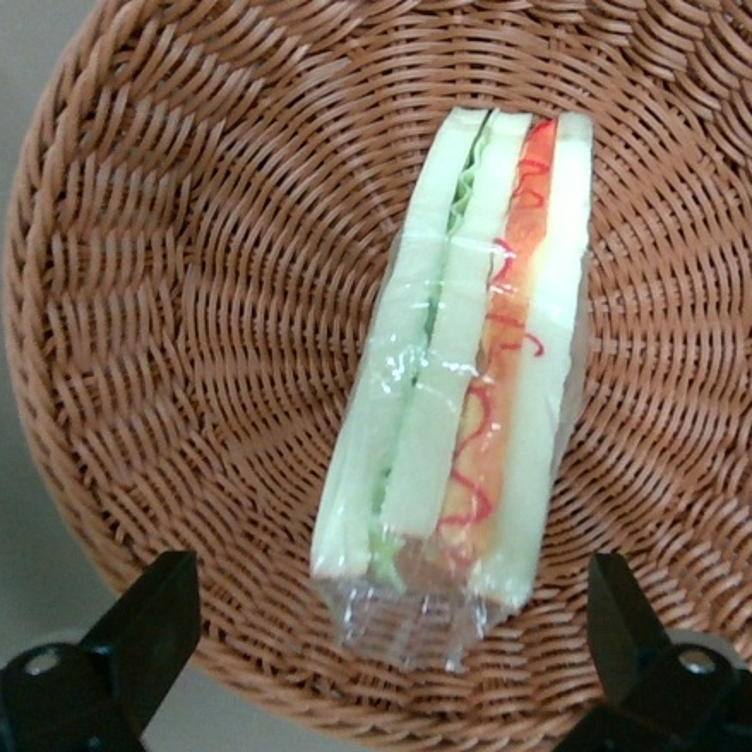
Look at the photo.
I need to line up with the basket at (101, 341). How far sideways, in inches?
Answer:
Maybe 4 inches left.
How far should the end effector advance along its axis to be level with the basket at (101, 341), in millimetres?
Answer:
It's 79 millimetres.
